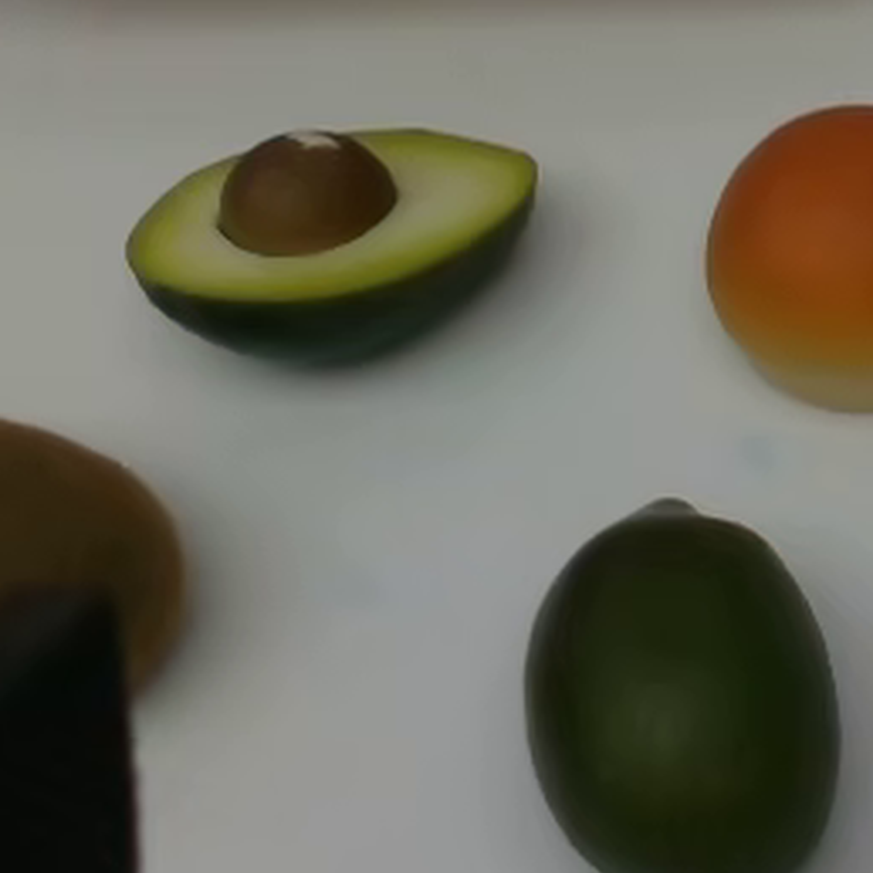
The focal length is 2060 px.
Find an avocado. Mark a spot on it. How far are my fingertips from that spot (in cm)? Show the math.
Where the fingertips would meet: pixel (791, 658), depth ≈ 12.0 cm
Avocado: pixel (678, 675), depth ≈ 35.4 cm
Forward = object depth − fingertip depth = 35.4 − 12.0 = 23.4 cm
Right of the fingertips ≈ -1.5 cm
Down from the fingertips ≈ 6.1 cm
Total distance = √(forward² + right² + down²) = √(23.4² + (-1.5)² + 6.1²) = 24.2 cm
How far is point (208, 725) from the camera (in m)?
0.416
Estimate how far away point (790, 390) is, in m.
0.456
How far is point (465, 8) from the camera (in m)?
0.557
